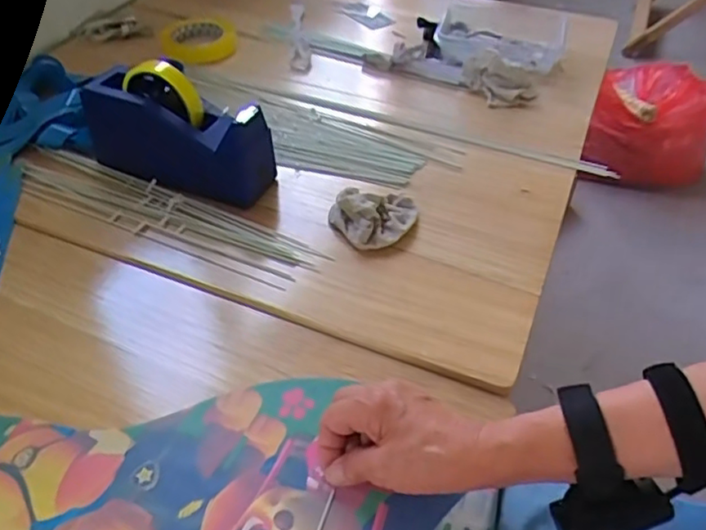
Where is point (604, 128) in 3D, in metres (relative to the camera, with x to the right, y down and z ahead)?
(0.572, -0.311, 1.384)

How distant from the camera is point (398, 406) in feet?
1.35

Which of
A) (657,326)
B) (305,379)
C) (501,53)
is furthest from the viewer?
(657,326)

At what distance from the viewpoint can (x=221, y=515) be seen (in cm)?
43.3

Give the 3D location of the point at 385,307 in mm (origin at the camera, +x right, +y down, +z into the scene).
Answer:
(30, 40, 563)

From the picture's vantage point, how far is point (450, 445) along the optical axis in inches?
15.28

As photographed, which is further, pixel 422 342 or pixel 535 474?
pixel 422 342

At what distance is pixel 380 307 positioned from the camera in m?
0.56

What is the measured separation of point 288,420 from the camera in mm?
487

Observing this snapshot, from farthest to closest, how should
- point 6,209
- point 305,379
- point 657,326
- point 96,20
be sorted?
point 657,326, point 96,20, point 6,209, point 305,379

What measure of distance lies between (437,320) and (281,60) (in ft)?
1.74

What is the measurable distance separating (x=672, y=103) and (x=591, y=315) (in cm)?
50.8

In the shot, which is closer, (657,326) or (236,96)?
(236,96)

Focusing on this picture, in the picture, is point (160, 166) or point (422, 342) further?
point (160, 166)

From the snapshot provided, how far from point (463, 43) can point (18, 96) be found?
23.57 inches

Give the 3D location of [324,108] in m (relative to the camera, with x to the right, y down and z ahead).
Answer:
(-0.037, -0.208, 0.809)

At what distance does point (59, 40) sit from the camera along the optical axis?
91.0 cm

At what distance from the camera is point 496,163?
723 mm

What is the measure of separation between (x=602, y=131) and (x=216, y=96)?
3.033ft

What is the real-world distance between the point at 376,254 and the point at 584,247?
0.86 metres

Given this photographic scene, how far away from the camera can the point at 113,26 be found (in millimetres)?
932

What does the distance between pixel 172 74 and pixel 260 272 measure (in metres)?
0.22

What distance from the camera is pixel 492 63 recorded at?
809mm
